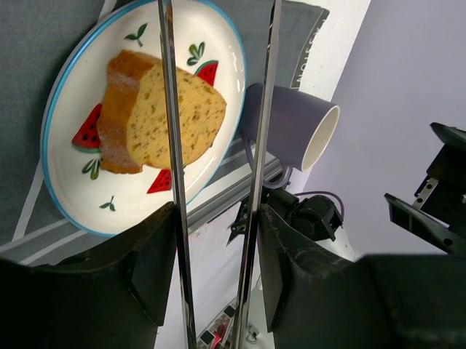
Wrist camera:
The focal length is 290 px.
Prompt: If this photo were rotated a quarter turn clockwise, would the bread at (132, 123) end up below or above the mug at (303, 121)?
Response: above

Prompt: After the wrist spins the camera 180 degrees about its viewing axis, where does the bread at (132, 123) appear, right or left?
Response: right

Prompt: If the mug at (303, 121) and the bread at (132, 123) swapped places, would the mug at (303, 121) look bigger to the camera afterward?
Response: yes

